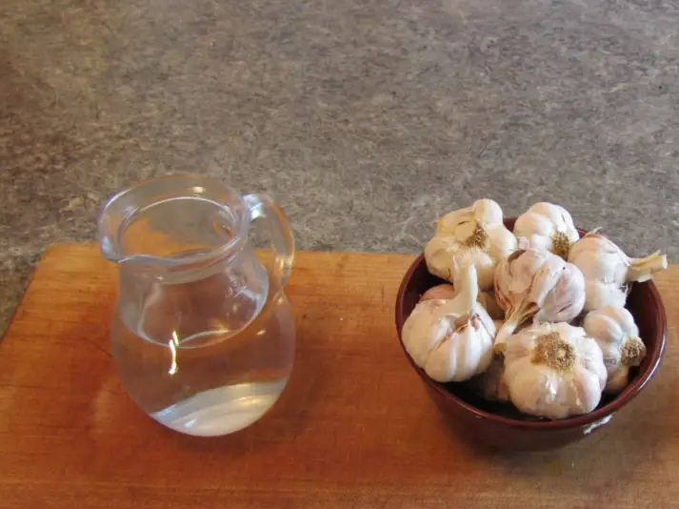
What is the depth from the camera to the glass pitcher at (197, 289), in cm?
61.3
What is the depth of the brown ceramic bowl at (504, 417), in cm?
59.2
